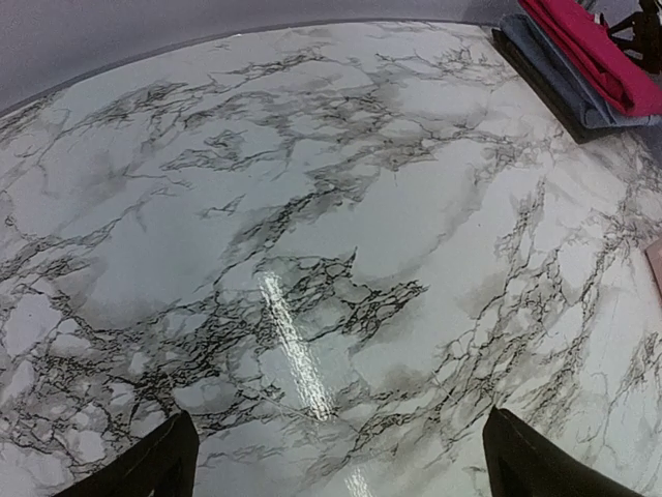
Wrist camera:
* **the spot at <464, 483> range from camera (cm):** 19.3
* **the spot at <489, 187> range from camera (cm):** 29.2
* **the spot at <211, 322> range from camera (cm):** 20.8
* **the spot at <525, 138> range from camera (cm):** 33.4
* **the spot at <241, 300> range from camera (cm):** 21.7
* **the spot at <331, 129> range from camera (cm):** 28.4
